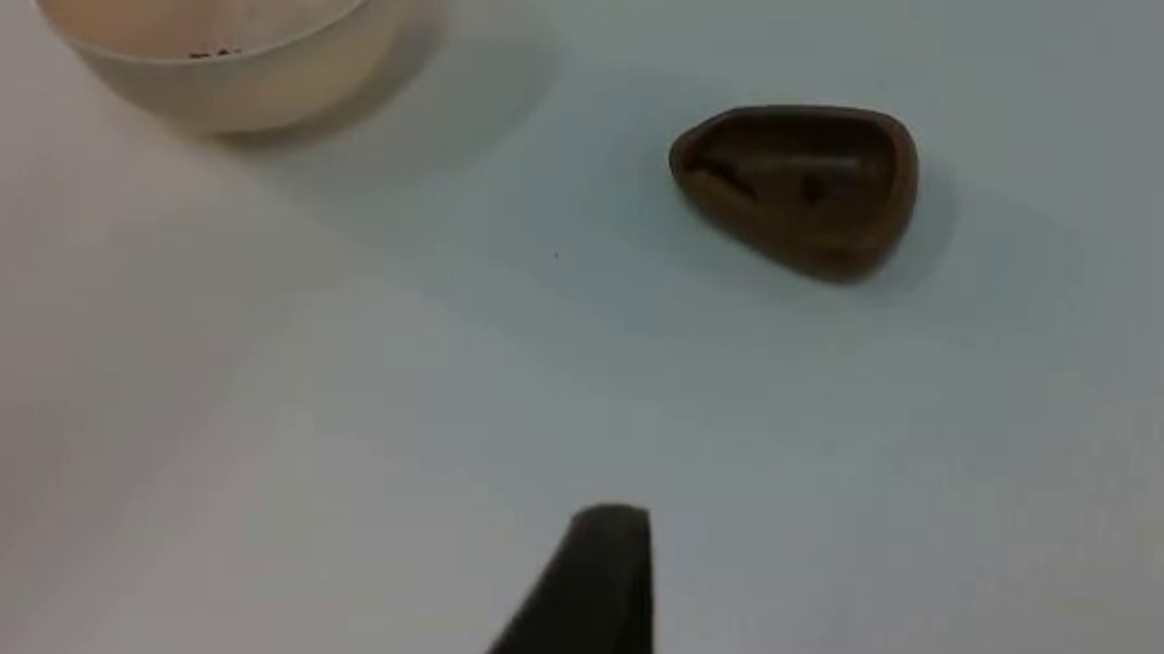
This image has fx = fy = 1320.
**Toward which side of the frame must the cup be moved to get to the bowl at [221, 20]? Pick left or right.
[A] right
[B] left**
B

**Which way in the image, up or down, should the robot move the bowl at [221, 20] to put it at the cup?
[A] down
[B] up**
A

**Suppose the fingers open to 6.3 inches. Is the cup too wide to slip between them?
[A] Yes
[B] No**
B

